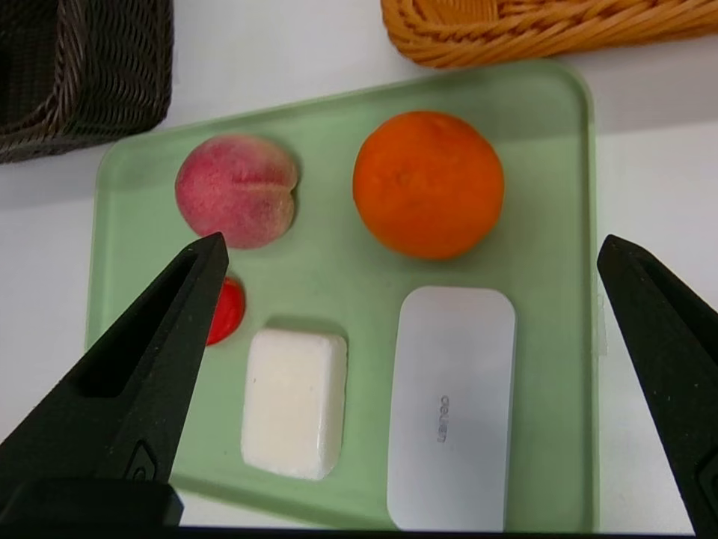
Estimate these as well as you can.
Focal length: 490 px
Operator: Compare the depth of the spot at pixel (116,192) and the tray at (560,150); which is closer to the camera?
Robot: Should be the tray at (560,150).
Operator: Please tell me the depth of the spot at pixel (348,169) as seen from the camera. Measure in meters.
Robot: The camera is 0.326 m from the spot at pixel (348,169).
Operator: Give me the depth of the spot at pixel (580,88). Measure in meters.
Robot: Depth: 0.264 m.
